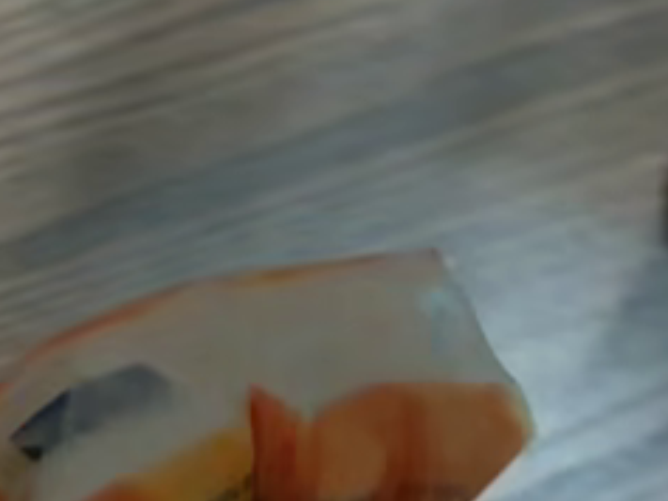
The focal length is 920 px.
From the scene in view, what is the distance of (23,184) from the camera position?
0.703 feet

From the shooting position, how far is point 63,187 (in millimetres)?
215

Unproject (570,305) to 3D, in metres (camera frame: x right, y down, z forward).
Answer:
(0.057, 0.013, 0.239)

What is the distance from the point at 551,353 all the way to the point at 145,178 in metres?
0.111

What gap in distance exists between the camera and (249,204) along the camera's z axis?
8.72 inches

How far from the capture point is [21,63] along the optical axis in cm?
20.3

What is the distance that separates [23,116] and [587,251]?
0.140 meters

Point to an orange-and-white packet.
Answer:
[249,465]

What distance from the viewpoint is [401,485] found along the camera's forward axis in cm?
7.0

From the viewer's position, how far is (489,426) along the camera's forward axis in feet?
0.239

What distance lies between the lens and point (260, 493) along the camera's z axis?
6.9 cm

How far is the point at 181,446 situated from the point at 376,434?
1.4 centimetres

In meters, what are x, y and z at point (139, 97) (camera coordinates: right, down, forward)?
(-0.046, -0.036, 0.209)

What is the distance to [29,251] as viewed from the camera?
0.725ft

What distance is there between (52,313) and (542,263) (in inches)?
4.82

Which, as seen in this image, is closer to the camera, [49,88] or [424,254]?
[49,88]

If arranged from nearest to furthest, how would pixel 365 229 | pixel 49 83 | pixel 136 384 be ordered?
pixel 136 384 < pixel 49 83 < pixel 365 229

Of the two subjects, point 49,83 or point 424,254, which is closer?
point 49,83
